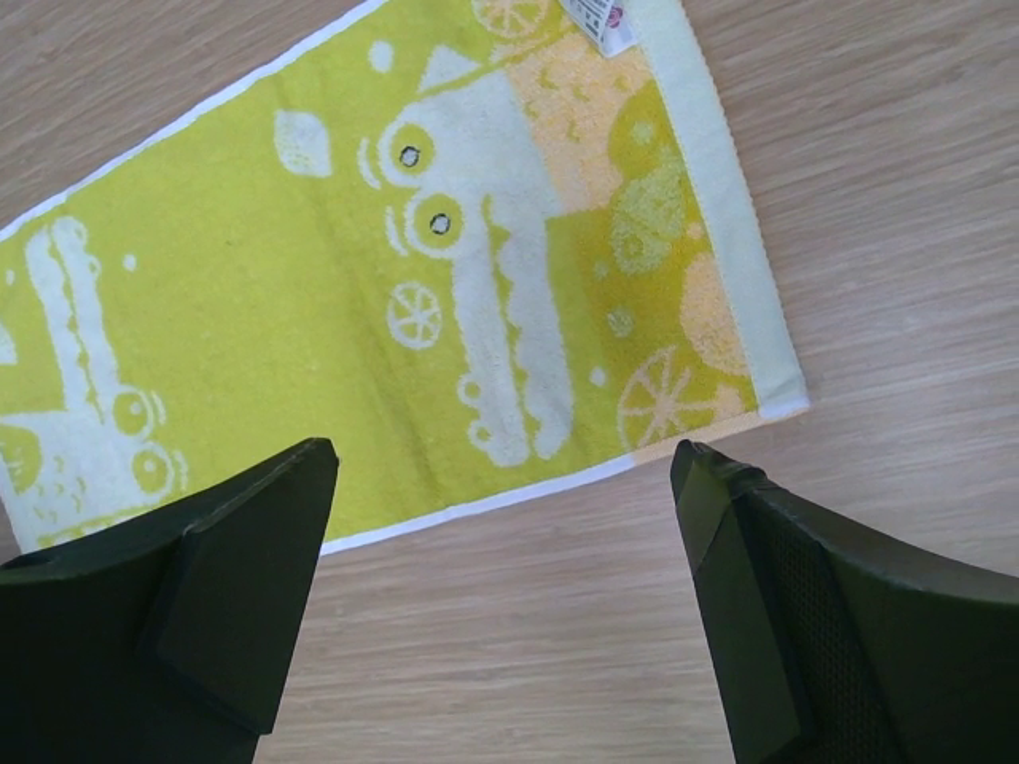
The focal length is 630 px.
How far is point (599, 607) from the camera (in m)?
0.29
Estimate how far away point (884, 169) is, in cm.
23.5
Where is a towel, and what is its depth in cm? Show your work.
Pixel: (454, 245)
Edges: (289, 51), (427, 526)
Size in the image = sqrt((427 - 289)^2 + (526 - 51)^2) = 495 px
True size ≈ 24.6 cm
Depth = focal length * true size / size in the image = 630 * 24.6 / 495 = 31.3 cm
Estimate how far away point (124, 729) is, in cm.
7.4
